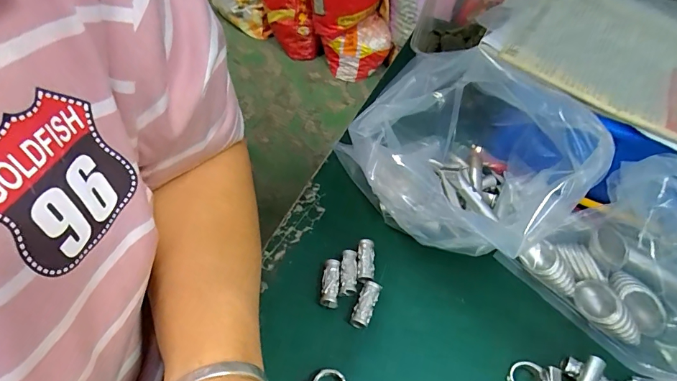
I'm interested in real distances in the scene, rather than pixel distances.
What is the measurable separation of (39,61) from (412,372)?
25.6 centimetres

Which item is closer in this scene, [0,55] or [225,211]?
[0,55]

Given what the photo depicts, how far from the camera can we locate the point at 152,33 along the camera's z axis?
0.615ft

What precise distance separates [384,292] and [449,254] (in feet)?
0.195

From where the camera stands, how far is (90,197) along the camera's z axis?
6.75 inches

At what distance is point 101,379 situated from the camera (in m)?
0.194

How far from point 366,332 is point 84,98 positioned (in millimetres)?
212

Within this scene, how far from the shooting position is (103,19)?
165 mm

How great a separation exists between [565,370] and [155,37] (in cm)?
31.2

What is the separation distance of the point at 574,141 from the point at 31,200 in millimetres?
287

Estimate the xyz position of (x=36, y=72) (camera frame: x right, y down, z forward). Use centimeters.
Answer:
(-11.0, -4.3, 14.6)

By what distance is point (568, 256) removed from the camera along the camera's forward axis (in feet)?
0.992

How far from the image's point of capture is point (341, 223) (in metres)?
0.324

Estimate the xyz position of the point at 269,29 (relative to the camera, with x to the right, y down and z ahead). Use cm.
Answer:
(-35.4, -82.8, 206.6)

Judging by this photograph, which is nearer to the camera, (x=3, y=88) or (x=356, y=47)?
(x=3, y=88)

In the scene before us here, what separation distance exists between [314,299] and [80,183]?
0.169 metres

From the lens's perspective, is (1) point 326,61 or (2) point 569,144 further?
(1) point 326,61

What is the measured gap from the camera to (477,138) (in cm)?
35.6

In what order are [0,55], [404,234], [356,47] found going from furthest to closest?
1. [356,47]
2. [404,234]
3. [0,55]

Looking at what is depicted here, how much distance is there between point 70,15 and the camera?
0.490 feet

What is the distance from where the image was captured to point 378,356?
10.44 inches

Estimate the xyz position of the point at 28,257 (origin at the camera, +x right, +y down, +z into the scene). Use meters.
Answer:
(-0.112, 0.024, 0.145)

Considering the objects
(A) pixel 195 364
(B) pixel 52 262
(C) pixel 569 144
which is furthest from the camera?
(C) pixel 569 144
